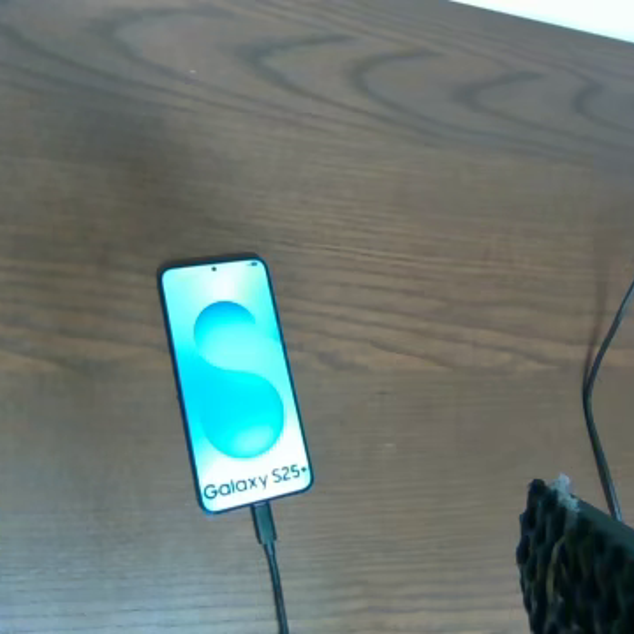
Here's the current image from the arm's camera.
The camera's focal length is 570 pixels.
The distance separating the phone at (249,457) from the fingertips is 0.27 m.
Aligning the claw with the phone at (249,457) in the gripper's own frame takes 0.01 m to the left and 0.16 m down.
